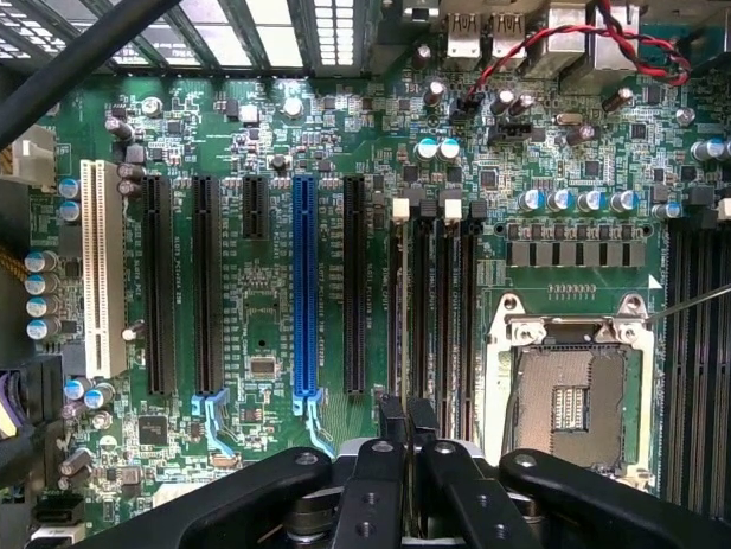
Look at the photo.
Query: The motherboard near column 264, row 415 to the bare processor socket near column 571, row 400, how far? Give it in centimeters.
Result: About 13.6 centimeters.
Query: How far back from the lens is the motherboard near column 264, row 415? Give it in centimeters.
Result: About 20.2 centimeters.
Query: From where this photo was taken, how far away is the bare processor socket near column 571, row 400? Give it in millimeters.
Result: About 205 millimeters.
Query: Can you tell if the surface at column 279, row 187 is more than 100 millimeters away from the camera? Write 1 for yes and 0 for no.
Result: 1
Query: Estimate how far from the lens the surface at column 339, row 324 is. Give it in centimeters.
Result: About 20.2 centimeters.
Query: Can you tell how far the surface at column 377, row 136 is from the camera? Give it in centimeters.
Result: About 19.9 centimeters.
